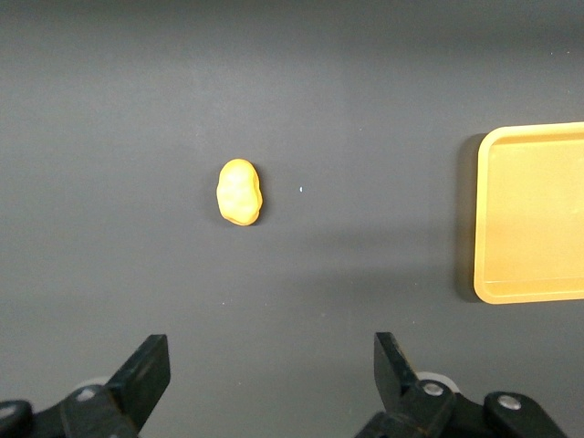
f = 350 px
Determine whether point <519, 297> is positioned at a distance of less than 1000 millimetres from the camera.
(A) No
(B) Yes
B

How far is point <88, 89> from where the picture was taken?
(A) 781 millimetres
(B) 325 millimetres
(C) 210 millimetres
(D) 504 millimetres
D

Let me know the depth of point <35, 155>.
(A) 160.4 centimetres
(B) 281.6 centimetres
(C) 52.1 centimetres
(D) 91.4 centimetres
C

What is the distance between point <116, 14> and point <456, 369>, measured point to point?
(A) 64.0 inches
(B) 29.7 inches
B

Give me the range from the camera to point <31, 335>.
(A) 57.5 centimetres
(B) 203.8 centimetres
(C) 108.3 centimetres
A

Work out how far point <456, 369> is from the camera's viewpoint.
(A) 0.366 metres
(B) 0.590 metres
B

